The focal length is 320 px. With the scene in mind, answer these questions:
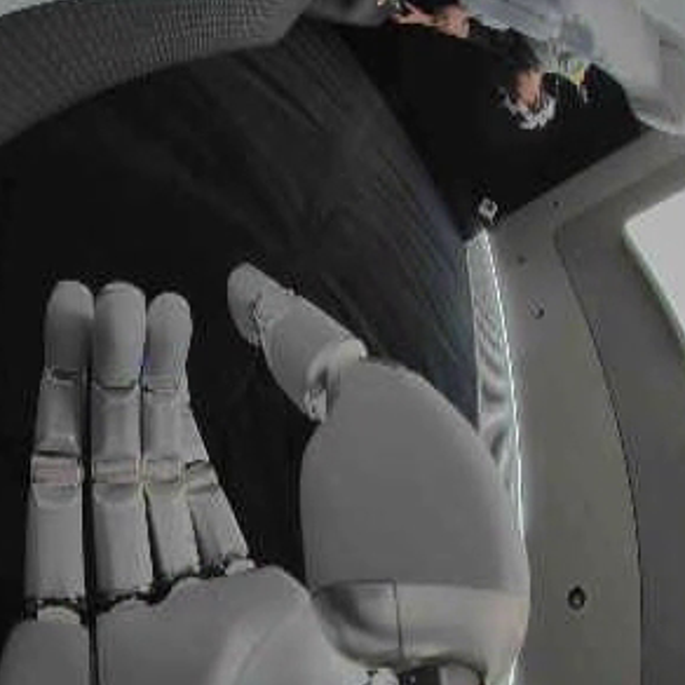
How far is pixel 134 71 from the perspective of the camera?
9.96 inches

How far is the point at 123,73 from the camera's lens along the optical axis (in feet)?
0.778

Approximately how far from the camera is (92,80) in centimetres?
20.0

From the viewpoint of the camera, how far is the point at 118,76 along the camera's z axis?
23.2 cm

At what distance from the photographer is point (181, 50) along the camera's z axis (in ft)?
1.009
